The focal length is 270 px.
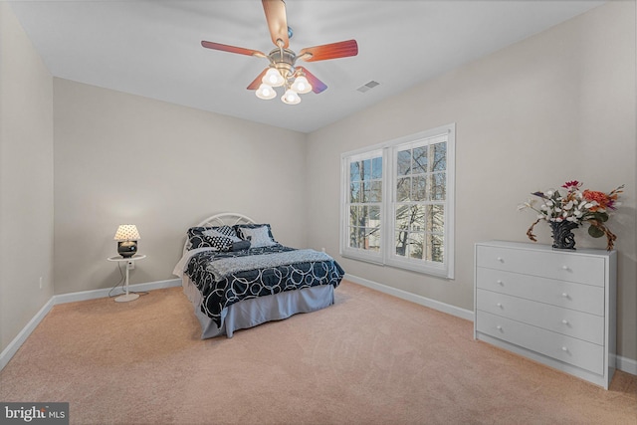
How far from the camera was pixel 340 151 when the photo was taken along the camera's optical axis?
4.85 meters

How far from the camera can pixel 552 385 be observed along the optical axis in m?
1.92

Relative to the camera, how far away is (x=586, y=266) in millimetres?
1946

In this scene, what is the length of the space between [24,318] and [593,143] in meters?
5.22

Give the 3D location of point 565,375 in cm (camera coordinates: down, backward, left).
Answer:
(122, -203, -184)

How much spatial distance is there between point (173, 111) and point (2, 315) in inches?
127

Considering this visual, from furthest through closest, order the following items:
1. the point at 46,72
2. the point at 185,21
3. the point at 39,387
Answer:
1. the point at 46,72
2. the point at 185,21
3. the point at 39,387

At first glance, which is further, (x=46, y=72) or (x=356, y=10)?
(x=46, y=72)

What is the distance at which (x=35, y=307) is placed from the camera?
9.21 feet

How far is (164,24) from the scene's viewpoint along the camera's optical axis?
244 cm

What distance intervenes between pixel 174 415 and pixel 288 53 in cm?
269

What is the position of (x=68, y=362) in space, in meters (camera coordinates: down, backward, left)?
(1.18, -2.15, 1.97)

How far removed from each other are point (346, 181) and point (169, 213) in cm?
293

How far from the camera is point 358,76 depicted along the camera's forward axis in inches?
130

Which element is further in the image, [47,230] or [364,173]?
[364,173]

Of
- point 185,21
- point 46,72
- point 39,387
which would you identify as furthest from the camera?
point 46,72

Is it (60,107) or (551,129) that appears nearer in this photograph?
(551,129)

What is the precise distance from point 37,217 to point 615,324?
5363 millimetres

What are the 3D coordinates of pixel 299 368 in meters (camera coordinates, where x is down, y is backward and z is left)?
(1.21, -2.11, 0.15)

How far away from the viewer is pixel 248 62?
9.94 feet

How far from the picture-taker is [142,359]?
7.27ft

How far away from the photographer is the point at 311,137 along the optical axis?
5.65m

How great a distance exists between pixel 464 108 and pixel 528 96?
0.60 meters
